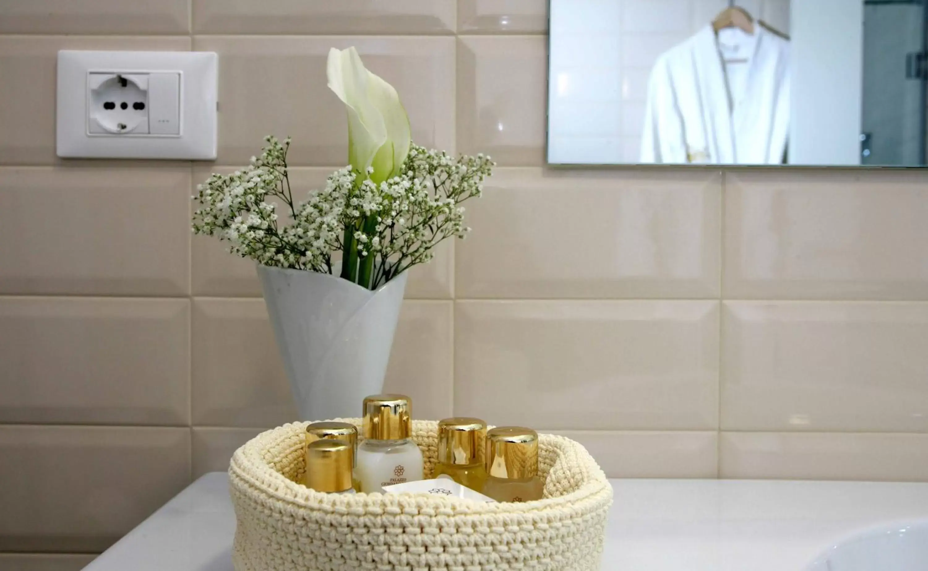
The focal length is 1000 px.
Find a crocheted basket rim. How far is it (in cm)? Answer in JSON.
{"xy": [304, 497], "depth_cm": 46.5}
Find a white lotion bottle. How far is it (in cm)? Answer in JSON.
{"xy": [387, 444], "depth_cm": 54.1}
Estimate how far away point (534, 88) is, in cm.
75.3
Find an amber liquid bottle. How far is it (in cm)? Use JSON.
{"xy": [462, 451], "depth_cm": 53.9}
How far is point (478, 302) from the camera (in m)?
0.76
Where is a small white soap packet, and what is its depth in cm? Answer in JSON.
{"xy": [438, 488], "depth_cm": 51.0}
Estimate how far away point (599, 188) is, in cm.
75.3
